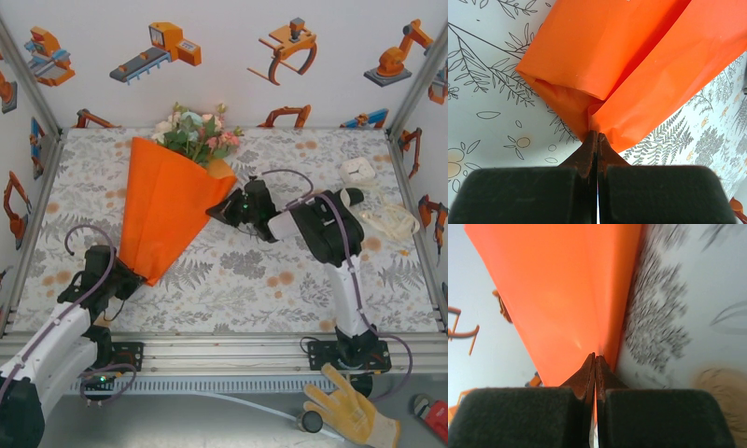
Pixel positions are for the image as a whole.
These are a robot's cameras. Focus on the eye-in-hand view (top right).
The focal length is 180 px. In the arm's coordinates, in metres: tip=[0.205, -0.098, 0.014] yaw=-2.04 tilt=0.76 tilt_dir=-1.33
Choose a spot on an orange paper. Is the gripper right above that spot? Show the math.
Orange paper: at (635, 60)
Where the gripper would land: (592, 132)
Gap right in the picture ≈ 0.035 m
Gap up in the picture ≈ 0.056 m
Picture right, in the arm's axes = (cos(yaw), sin(yaw)) = (cos(-2.04), sin(-2.04)) = (-0.452, -0.892)
Picture up, in the arm's axes = (-sin(yaw), cos(yaw)) = (0.892, -0.452)
Move = gap right × picture right + gap up × picture up = 0.035 × (-0.452, -0.892) + 0.056 × (0.892, -0.452) = (0.034, -0.057) m
New position = tip + move = (0.205, -0.098) + (0.034, -0.057) = (0.239, -0.155) m
Length of the move = √(0.034² + (-0.057)²) = 0.066 m
Lined up (within 0.02 m)? 0.066 ≥ 0.02, so no
